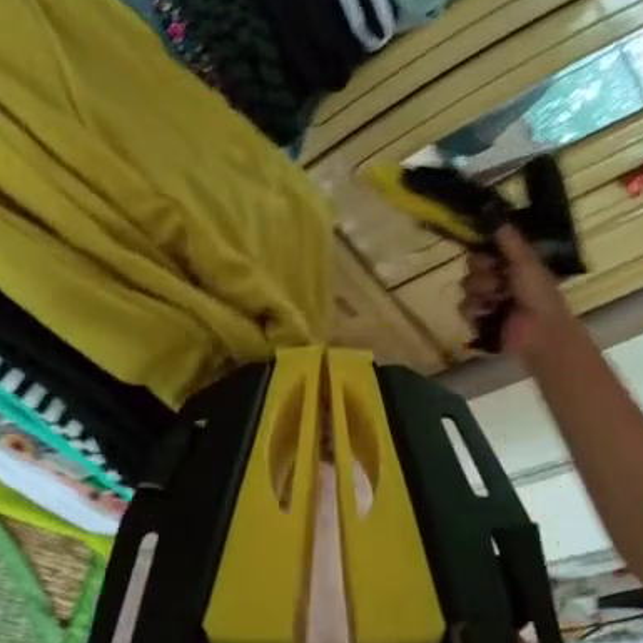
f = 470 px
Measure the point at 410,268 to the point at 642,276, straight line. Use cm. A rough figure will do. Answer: 68 cm.
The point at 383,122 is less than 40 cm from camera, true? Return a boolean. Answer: False
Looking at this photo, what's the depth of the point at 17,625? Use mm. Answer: 263 mm.
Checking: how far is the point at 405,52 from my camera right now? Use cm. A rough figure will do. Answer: 89 cm.
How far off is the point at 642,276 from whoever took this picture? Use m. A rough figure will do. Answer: 1.17 m.
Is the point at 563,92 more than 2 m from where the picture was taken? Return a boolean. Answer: False
